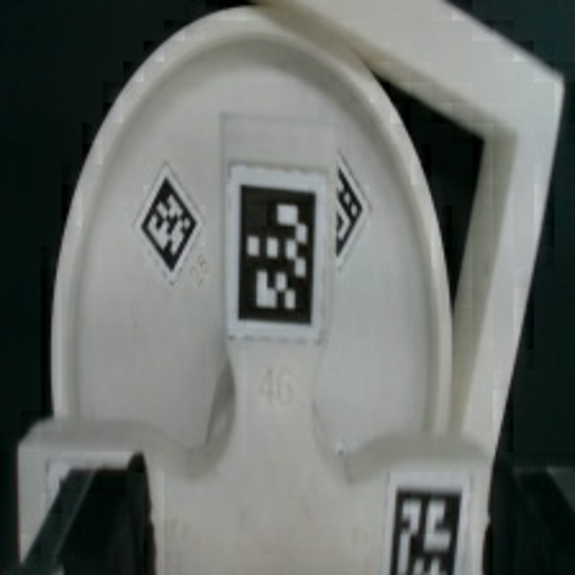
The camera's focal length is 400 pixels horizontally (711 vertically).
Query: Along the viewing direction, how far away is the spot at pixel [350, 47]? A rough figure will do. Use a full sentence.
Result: From the viewpoint of this photo, the spot at pixel [350, 47] is 20 centimetres away.
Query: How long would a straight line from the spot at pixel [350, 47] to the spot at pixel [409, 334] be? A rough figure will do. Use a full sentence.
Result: Going straight from the spot at pixel [350, 47] to the spot at pixel [409, 334] covers 9 centimetres.
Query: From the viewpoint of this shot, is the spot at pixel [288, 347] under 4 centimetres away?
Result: no
